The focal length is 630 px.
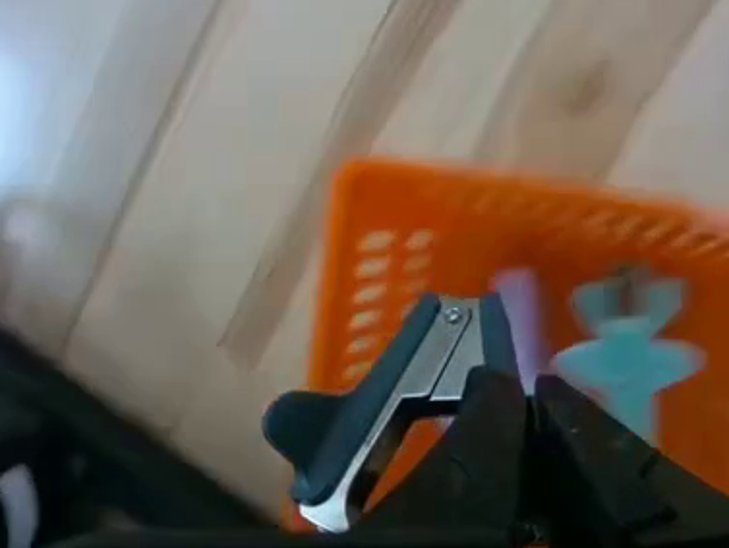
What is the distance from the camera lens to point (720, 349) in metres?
0.206

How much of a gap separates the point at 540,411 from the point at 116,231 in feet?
0.762

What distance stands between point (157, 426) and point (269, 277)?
0.084 metres

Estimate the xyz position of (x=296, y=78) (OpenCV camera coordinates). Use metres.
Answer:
(-0.025, -0.075, 0.249)

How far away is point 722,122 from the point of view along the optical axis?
203 millimetres

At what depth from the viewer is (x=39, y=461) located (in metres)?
0.237

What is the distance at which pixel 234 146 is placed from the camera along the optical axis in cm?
26.0

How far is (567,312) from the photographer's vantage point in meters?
0.217

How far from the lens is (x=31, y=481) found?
0.772ft

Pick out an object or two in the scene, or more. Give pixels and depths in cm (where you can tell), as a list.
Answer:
- pale blue staple remover [629,366]: 18.0 cm
- dark grey stapler [352,432]

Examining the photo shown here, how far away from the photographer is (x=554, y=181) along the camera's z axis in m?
0.223

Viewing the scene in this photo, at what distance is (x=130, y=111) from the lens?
0.890ft

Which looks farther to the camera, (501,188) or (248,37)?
(248,37)

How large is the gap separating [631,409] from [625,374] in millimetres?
11

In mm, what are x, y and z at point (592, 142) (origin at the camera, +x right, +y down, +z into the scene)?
(82, -48, 218)

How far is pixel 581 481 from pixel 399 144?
0.186 m

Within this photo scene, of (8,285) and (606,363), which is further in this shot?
(8,285)
